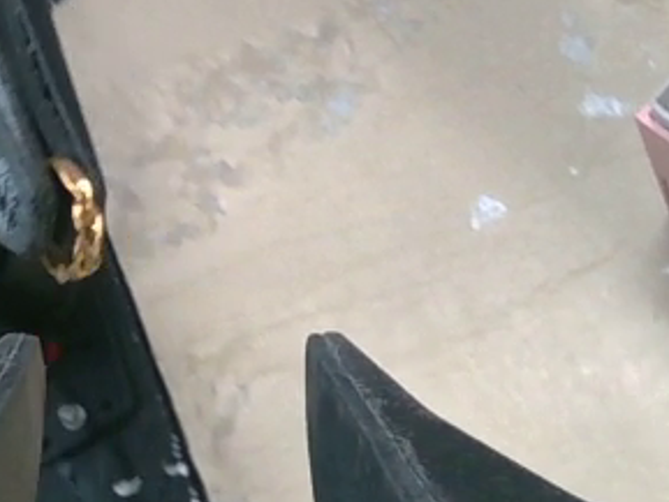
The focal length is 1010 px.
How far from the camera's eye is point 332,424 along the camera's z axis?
12.2 centimetres

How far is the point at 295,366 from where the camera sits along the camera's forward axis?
0.484m

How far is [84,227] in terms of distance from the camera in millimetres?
158

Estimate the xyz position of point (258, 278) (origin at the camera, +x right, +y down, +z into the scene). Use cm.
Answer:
(-4.1, 1.4, 51.5)

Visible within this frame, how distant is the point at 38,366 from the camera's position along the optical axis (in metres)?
0.133

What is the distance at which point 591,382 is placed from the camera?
424mm

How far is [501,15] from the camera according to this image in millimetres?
522

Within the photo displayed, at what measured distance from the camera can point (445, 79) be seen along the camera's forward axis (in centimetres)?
52.0

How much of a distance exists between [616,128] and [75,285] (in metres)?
0.289

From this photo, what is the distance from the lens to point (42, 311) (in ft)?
1.709

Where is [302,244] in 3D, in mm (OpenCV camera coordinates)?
(-18, -4, 513)

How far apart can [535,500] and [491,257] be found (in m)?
0.383

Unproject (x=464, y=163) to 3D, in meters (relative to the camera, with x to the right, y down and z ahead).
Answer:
(0.059, -0.042, 0.494)

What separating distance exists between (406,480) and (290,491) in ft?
1.237

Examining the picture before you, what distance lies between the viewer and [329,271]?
499mm

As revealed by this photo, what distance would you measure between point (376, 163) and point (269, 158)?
0.064m
